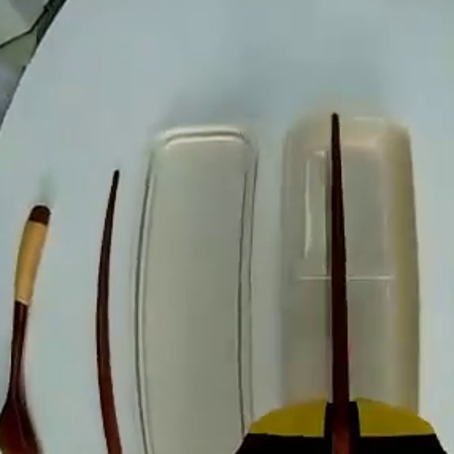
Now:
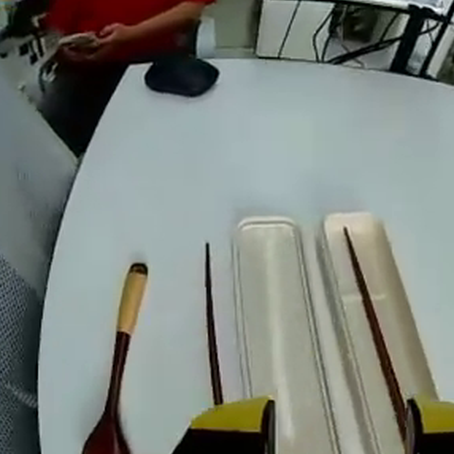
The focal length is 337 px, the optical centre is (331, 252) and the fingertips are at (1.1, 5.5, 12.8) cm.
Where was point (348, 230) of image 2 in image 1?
[339, 144]
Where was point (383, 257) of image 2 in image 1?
[396, 193]
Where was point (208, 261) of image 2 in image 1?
[114, 197]
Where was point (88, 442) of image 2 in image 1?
[0, 421]
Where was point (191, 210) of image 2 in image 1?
[115, 115]
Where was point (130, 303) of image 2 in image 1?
[27, 265]
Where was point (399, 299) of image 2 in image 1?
[407, 268]
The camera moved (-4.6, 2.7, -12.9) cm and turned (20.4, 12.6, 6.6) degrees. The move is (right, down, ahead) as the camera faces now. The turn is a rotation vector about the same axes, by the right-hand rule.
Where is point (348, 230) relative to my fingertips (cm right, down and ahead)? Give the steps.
Match in image 1: (339, 144)
Lens distortion: small
Without the rotation = (339, 144) rotated by (-20.4, -12.6, -6.6) degrees = (259, 271)
Shift in x = 259 - 348 = -89 px
Pixels from centre = 259 - 331 = -72 px
Depth = (focal length * move right - pixels from centre * move ahead) / shift = (337 * (-4.6) - (-72) * (-12.9)) / (-89) = (-1550.2 - 928.8) / (-89) = -2479 / (-89) = 27.9 cm
Right of the camera = (x - centre x) * depth / focal length = (348 - 331) * 27.9 / 337 = 1.4 cm
Down from the camera = (y - centre y) * depth / focal length = (230 - 252) * 27.9 / 337 = -1.8 cm
Offset = (right, down, depth) - fingertips = (1.4, -1.8, 27.9) - (1.1, 5.5, 12.8) = (0.3, -7.3, 15.1) cm
If I closed now, would that point be between the fingertips? no
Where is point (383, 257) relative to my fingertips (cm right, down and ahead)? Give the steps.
Match in image 1: (396, 193)
Lens distortion: small
Without the rotation = (396, 193) rotated by (-20.4, -12.6, -6.6) degrees = (320, 312)
Shift in x = 320 - 383 = -63 px
Pixels from centre = 320 - 331 = -11 px
Depth = (focal length * move right - pixels from centre * move ahead) / shift = (337 * (-4.6) - (-11) * (-12.9)) / (-63) = (-1550.2 - 141.9) / (-63) = -1692.1 / (-63) = 26.9 cm
Right of the camera = (x - centre x) * depth / focal length = (383 - 331) * 26.9 / 337 = 4.2 cm
Down from the camera = (y - centre y) * depth / focal length = (257 - 252) * 26.9 / 337 = 0.4 cm
Offset = (right, down, depth) - fingertips = (4.2, 0.4, 26.9) - (1.1, 5.5, 12.8) = (3.1, -5.1, 14.1) cm
If I closed now, would that point be between the fingertips? no
